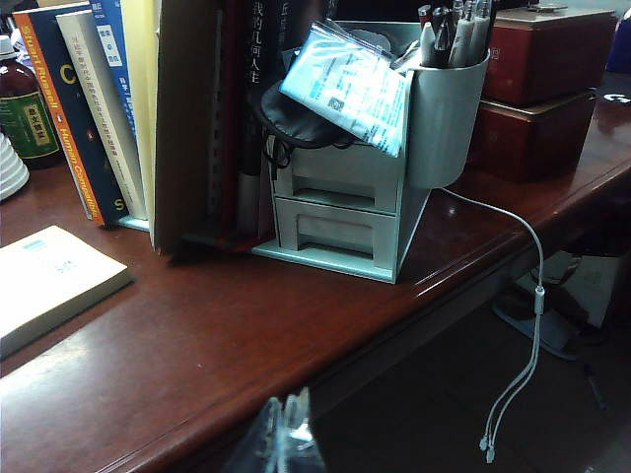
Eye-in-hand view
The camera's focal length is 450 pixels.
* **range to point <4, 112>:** 0.60 meters
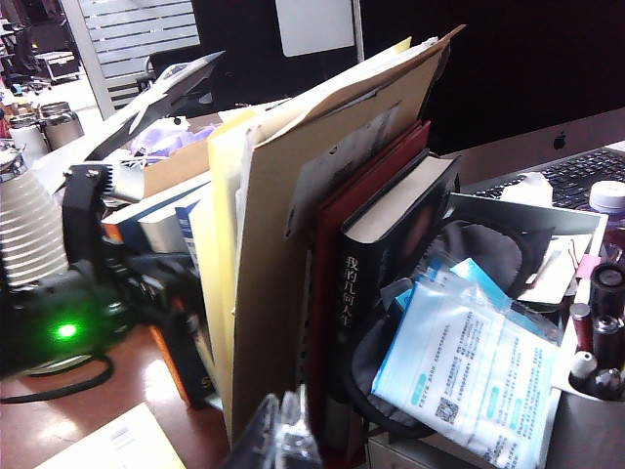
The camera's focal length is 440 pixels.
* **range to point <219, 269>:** 0.27 meters
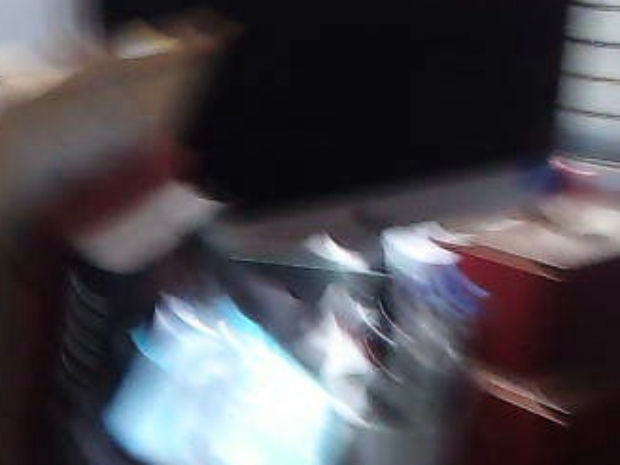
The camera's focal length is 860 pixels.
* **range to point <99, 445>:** 0.39 meters
